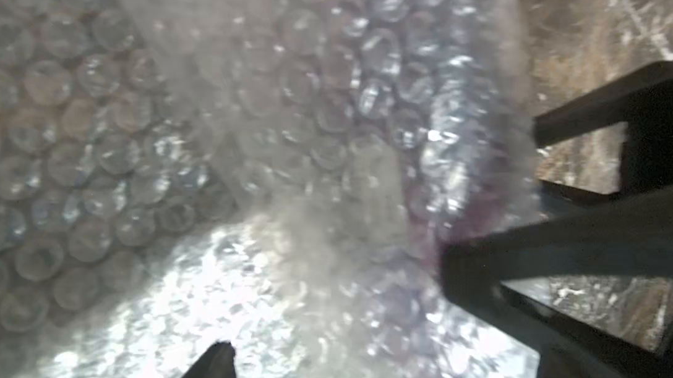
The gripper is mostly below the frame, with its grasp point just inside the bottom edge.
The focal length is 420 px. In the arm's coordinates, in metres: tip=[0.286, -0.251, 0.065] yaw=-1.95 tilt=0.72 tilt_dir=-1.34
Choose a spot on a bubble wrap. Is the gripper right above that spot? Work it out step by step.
Bubble wrap: at (107, 253)
Going straight down, the gripper lands at: (292, 282)
Error right in the picture ≈ -0.050 m
Error up in the picture ≈ 0.019 m
Picture right, in the arm's axes = (cos(yaw), sin(yaw)) = (cos(-1.95), sin(-1.95)) = (-0.370, -0.929)
Picture up, in the arm's axes = (-sin(yaw), cos(yaw)) = (0.929, -0.370)
Move = error right · picture right + error up · picture up = -0.050 · (-0.370, -0.929) + 0.019 · (0.929, -0.370) = (0.036, 0.039) m
Target = tip + move = (0.286, -0.251) + (0.036, 0.039) = (0.322, -0.212) m
Distance to move = √(0.036² + 0.039²) = 0.053 m
Lined up (within 0.02 m)? 0.053 ≥ 0.02, so no
